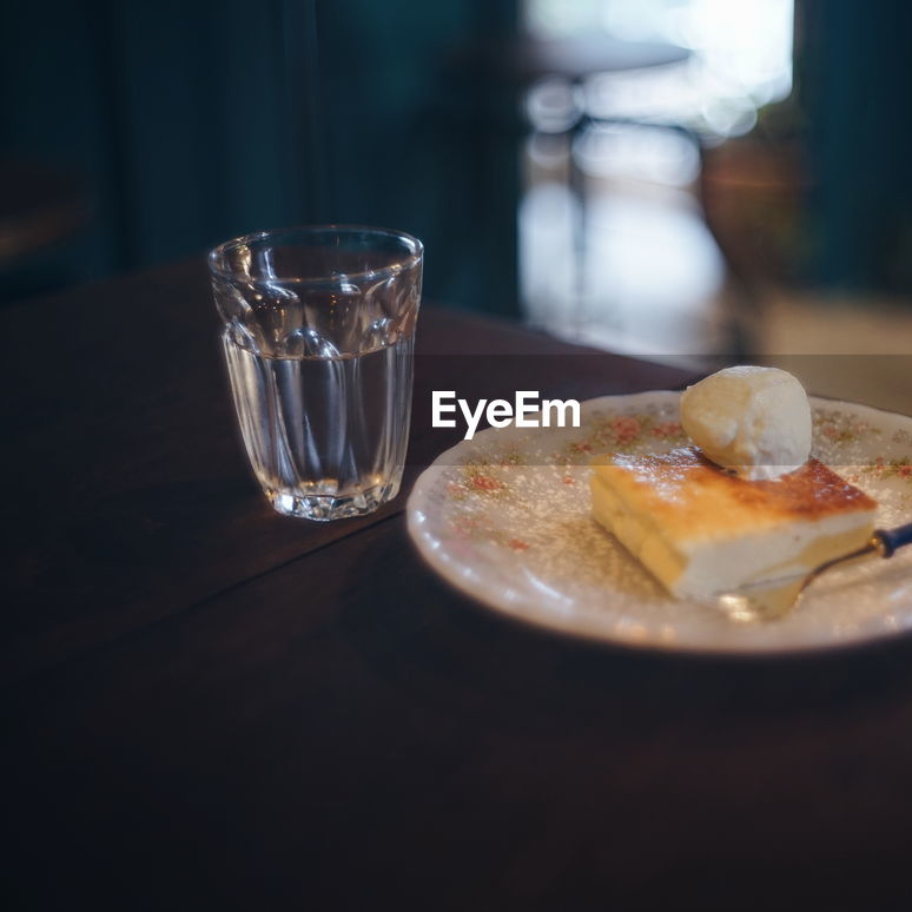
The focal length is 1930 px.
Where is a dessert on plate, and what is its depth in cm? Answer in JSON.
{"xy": [733, 491], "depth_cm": 56.1}
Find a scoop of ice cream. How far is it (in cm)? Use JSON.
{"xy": [749, 421], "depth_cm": 57.4}
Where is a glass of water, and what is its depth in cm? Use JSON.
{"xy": [321, 362], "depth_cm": 60.2}
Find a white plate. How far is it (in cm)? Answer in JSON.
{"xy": [607, 595], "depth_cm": 53.4}
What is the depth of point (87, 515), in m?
0.611
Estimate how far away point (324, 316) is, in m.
0.612
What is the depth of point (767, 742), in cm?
49.6
